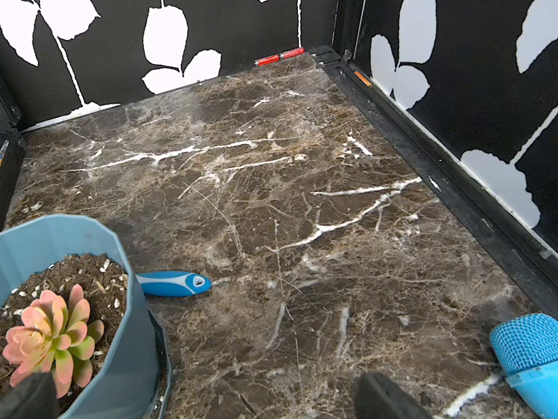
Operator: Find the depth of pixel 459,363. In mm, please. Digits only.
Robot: 292
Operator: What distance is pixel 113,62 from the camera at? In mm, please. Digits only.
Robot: 478
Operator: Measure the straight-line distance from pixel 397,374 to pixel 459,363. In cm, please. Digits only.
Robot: 4.7
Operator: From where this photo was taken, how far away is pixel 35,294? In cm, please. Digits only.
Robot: 21.4
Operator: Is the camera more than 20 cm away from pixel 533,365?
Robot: yep
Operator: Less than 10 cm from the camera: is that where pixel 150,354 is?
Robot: nope
